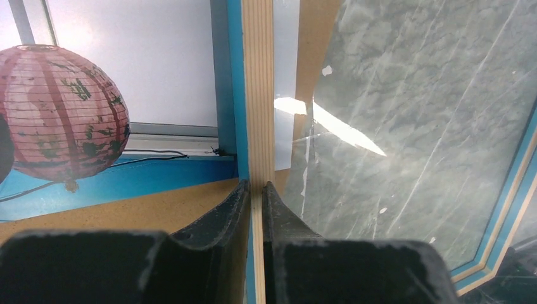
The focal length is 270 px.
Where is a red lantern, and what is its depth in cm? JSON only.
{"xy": [64, 112], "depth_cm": 11.7}
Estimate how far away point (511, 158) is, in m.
0.302
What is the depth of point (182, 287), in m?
0.044
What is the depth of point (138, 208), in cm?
14.7
